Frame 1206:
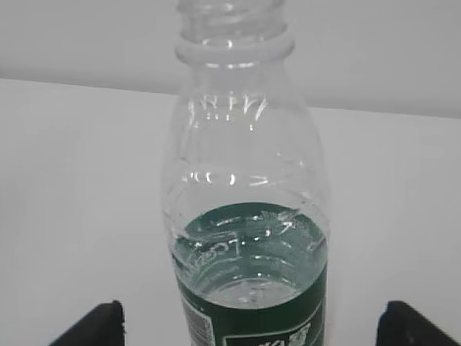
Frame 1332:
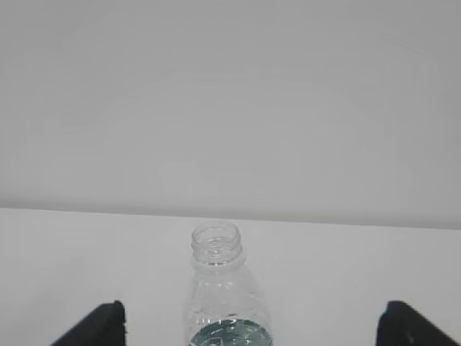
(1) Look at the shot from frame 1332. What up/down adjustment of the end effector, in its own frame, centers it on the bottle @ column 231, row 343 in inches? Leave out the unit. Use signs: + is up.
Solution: -4.8
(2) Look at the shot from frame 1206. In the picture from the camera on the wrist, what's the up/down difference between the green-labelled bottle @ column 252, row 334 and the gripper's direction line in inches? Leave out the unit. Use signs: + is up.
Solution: -1.4
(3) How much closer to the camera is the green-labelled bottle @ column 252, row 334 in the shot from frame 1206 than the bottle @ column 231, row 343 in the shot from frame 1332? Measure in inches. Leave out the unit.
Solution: 5.0
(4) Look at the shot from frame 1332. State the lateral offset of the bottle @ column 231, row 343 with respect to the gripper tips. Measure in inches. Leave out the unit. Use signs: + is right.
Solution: -0.3
